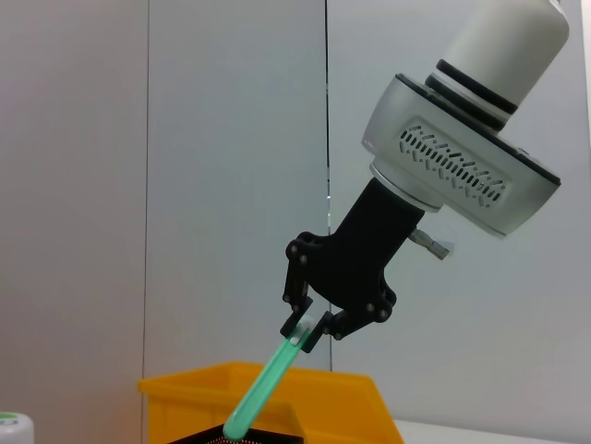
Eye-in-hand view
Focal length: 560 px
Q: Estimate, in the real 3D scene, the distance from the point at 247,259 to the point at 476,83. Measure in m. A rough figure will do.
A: 0.56 m
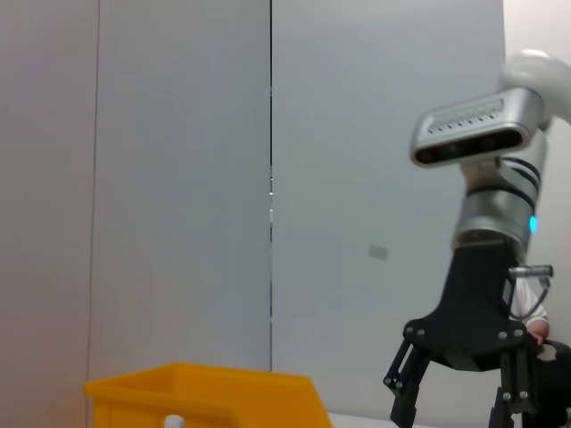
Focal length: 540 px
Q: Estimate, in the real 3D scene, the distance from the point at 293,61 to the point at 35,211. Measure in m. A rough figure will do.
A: 0.58 m
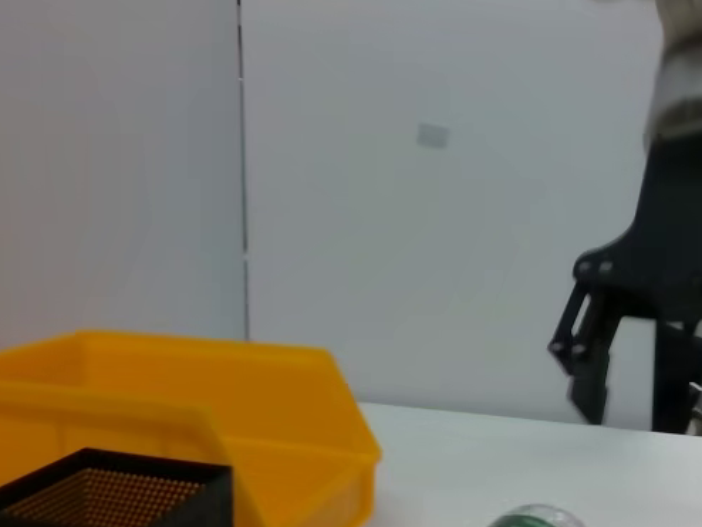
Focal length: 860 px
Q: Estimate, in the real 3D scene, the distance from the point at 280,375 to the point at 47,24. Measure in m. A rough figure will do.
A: 0.32 m
